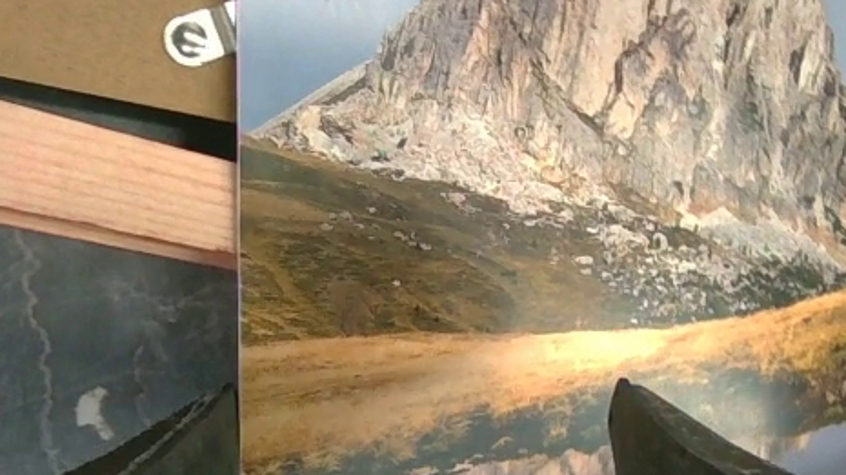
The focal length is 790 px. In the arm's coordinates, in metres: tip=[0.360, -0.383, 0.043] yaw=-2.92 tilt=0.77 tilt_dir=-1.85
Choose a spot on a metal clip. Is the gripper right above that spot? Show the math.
Metal clip: at (199, 40)
Where the gripper would land: (398, 382)
Gap right in the image ≈ -0.036 m
Gap up in the image ≈ 0.064 m
Image right, in the arm's axes = (cos(yaw), sin(yaw)) = (cos(-2.92), sin(-2.92)) = (-0.976, -0.220)
Image up, in the arm's axes = (-sin(yaw), cos(yaw)) = (0.220, -0.976)
Move = gap right × image right + gap up × image up = -0.036 × (-0.976, -0.220) + 0.064 × (0.220, -0.976) = (0.049, -0.055) m
Goal = tip + move = (0.360, -0.383) + (0.049, -0.055) = (0.409, -0.438) m
Length of the move = √(0.049² + (-0.055)²) = 0.074 m
Lined up (within 0.02 m)? 0.074 ≥ 0.02, so no
